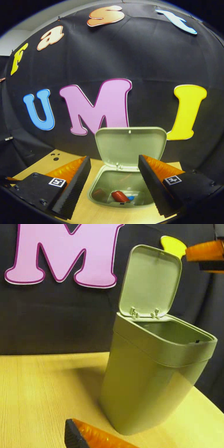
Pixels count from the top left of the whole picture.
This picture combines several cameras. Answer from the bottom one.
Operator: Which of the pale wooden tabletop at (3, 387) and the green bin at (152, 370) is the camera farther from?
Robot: Ranking the pale wooden tabletop at (3, 387) and the green bin at (152, 370) by depth, the farther comes out as the pale wooden tabletop.
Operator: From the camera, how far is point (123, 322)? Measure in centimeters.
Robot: The depth of point (123, 322) is 39.0 cm.
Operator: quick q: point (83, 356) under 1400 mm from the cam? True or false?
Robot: true
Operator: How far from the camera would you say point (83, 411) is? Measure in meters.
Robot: Point (83, 411) lies at roughly 0.461 m from the camera.
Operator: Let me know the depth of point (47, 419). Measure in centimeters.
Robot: Along the camera's viewing axis, point (47, 419) is 39.8 cm out.
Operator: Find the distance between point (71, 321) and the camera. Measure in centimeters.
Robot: The z-distance from the camera to point (71, 321) is 58.6 cm.
